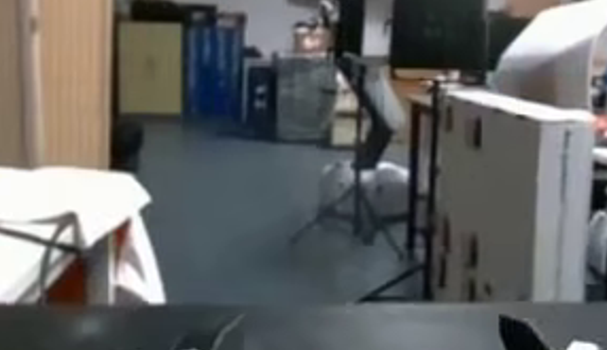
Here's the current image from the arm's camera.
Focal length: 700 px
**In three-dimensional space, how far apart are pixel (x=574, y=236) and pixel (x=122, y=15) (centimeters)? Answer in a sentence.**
The actual distance between pixel (x=574, y=236) and pixel (x=122, y=15) is close to 652.3 centimeters.

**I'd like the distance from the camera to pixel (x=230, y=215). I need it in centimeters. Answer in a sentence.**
From the viewpoint of this photo, pixel (x=230, y=215) is 384.7 centimeters away.

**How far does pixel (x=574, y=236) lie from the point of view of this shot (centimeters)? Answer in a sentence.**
From the lens, pixel (x=574, y=236) is about 134.7 centimeters away.

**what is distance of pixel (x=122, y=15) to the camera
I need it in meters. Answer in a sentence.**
The distance between the lens and pixel (x=122, y=15) is 7.173 meters.

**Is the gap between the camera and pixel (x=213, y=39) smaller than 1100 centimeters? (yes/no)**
yes

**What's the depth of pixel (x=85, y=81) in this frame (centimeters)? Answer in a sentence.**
The range from the camera to pixel (x=85, y=81) is 238.7 centimeters.

